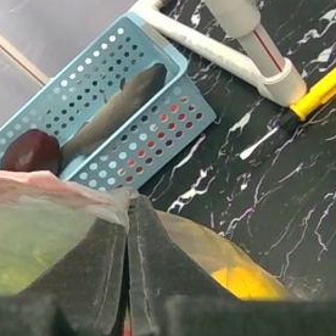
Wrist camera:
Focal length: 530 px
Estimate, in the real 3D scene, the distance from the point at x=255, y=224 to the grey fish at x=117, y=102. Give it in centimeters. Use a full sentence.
The distance from the point at x=255, y=224 to the grey fish at x=117, y=102 is 26.4cm.
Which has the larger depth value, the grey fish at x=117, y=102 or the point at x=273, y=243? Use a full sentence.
Seen from the camera, of the grey fish at x=117, y=102 and the point at x=273, y=243 the further one is the grey fish at x=117, y=102.
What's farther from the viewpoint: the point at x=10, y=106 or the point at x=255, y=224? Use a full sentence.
Of the pair the point at x=10, y=106 and the point at x=255, y=224, the one farther out is the point at x=10, y=106.
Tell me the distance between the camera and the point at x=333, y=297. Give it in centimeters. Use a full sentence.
The camera depth at the point at x=333, y=297 is 40.9cm.
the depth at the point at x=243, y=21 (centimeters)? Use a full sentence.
The point at x=243, y=21 lies at roughly 44.9cm from the camera.
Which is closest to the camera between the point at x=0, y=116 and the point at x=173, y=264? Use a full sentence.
Weighing the point at x=0, y=116 against the point at x=173, y=264 for camera distance, the nearer is the point at x=173, y=264.
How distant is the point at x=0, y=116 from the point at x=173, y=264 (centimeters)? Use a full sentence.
From the point at x=173, y=264 to the point at x=0, y=116 it is 81.2cm.
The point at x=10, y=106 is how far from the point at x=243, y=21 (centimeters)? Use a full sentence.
In the real scene, the point at x=243, y=21 and the point at x=10, y=106 are separated by 52.1cm, point to point.
